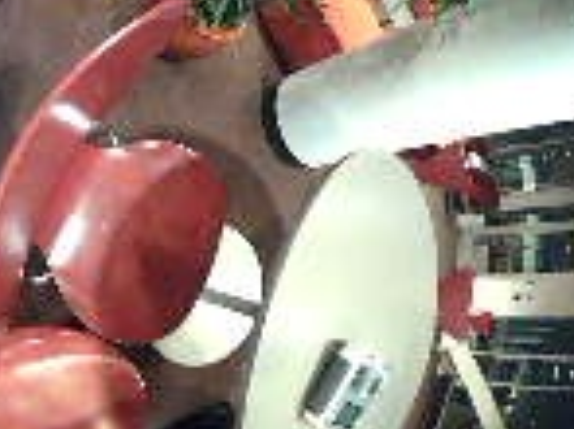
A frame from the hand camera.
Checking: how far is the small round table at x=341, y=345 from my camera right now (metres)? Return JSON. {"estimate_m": 0.566}
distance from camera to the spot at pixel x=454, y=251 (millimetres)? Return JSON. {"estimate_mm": 4682}
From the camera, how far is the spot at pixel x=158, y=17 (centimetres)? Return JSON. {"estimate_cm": 29.1}
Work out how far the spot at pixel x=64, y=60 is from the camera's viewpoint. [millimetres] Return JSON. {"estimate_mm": 830}
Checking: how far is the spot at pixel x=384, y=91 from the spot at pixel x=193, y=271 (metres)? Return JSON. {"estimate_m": 1.030}
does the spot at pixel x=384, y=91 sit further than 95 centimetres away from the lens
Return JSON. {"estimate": true}
